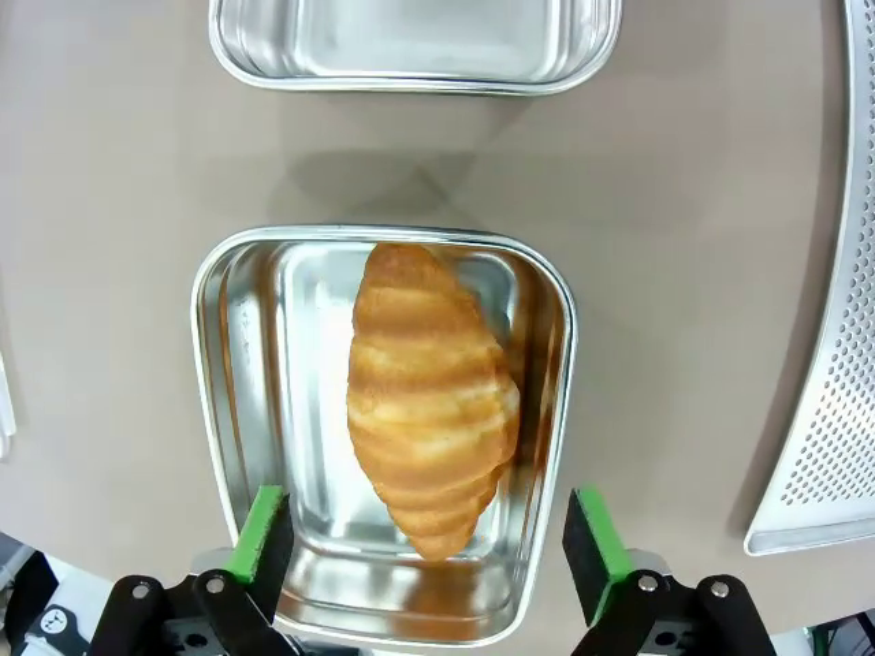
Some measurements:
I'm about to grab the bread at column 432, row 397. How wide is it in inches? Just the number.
2.6
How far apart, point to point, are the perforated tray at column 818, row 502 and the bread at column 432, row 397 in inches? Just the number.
10.1
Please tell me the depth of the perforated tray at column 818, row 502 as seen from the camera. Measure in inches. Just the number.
9.1
